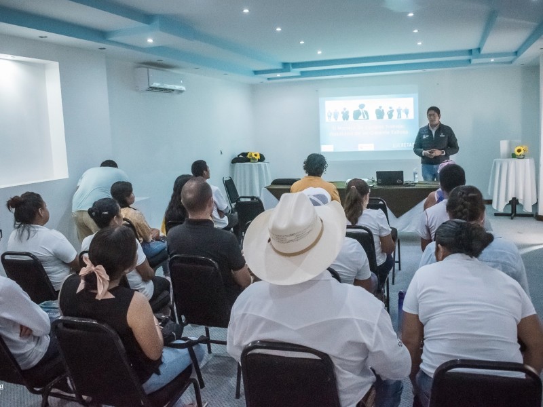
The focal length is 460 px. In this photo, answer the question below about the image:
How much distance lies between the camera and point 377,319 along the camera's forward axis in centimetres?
139

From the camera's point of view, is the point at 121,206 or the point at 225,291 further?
the point at 121,206

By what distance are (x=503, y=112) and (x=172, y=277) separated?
814 centimetres

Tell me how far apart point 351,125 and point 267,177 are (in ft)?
6.71

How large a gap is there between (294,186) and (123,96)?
10.5 feet

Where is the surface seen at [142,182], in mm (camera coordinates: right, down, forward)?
(-1872, -311, 6723)

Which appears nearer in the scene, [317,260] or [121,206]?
[317,260]

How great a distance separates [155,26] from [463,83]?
634cm

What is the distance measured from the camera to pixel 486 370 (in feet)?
5.12

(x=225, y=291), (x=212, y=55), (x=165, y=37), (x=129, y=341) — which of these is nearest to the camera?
(x=129, y=341)

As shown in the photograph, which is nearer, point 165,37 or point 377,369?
point 377,369

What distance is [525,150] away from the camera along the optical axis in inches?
299

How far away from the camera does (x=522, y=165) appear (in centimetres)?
747

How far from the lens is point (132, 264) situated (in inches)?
74.2

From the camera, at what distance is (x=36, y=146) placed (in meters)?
5.10

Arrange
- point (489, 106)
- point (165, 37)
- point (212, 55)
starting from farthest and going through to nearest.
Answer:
point (489, 106) → point (212, 55) → point (165, 37)

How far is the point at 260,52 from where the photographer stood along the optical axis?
736 cm

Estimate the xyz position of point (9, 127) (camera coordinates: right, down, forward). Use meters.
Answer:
(-2.70, -0.79, 4.77)

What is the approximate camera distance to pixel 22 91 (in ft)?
16.2

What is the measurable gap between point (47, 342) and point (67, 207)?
3344mm

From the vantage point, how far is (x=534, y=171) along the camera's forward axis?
299 inches

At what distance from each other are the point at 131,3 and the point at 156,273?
2720mm

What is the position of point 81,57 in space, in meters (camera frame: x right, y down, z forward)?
(-2.22, -1.71, 5.41)
